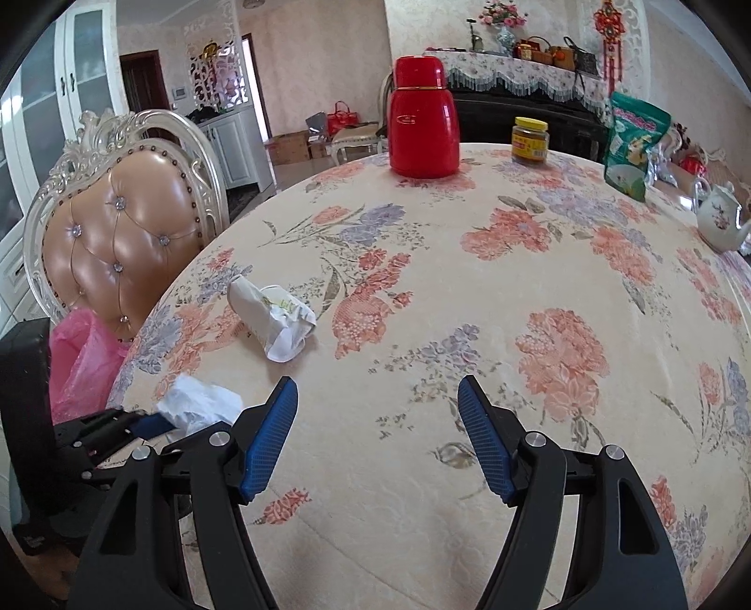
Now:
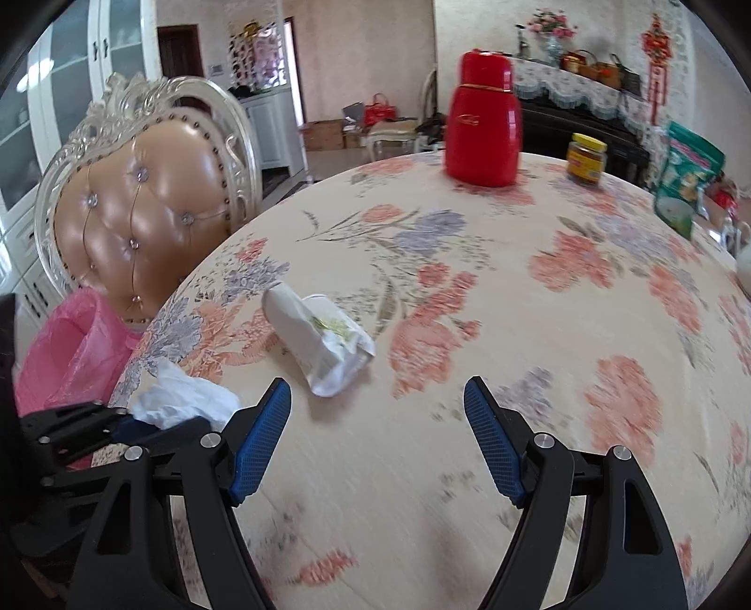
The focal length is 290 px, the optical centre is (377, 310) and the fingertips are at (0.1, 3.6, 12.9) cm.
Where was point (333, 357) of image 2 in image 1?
[279, 324]
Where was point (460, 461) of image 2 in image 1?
[393, 406]
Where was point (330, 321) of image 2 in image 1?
[279, 301]
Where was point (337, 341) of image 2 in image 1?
[282, 313]
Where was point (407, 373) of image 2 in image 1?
[347, 339]
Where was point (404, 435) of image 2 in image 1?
[345, 387]
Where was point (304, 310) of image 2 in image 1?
[258, 294]
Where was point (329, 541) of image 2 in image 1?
[287, 481]
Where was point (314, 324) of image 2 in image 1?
[264, 302]
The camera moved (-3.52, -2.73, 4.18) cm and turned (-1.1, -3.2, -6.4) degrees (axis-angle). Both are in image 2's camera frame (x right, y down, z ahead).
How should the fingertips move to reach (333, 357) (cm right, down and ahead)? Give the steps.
In image 1: (279, 324)
Lens distortion: small
Corrected for the turn = (279, 324) rotated by (1.1, 3.2, 6.4) degrees = (296, 308)
Disparity in y = 308 − 357 = -49 px
Pixels from centre = 308 − 310 = -2 px
Depth = (focal length × move down − pixels from centre × move ahead) ÷ disparity = (290 × (-2.73) − (-2) × 4.18) ÷ (-49) = (-791.7 − (-8.36)) ÷ (-49) = -783.34 ÷ (-49) = 16.0 cm
Right of the camera = (x − centre x) × depth ÷ focal length = (333 − 377) × 16.0 ÷ 290 = -2.4 cm
Down from the camera = (y − centre y) × depth ÷ focal length = (357 − 310) × 16.0 ÷ 290 = 2.6 cm
From the fingertips = (right, down, depth) − fingertips = (-2.4, 2.6, 16.0) − (0.1, 3.6, 12.9) = (-2.5, -1.0, 3.1) cm
Between the fingers? no
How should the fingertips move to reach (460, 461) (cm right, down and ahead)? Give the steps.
In image 1: (393, 406)
Lens distortion: too large to triangulate
Depth by eye ≈ 15.3 cm
Right of the camera ≈ 5.0 cm
Down from the camera ≈ 9.2 cm
From the fingertips = (right, down, depth) − fingertips = (5.0, 9.2, 15.3) − (0.1, 3.6, 12.9) = (4.9, 5.6, 2.4) cm
Between the fingers? no
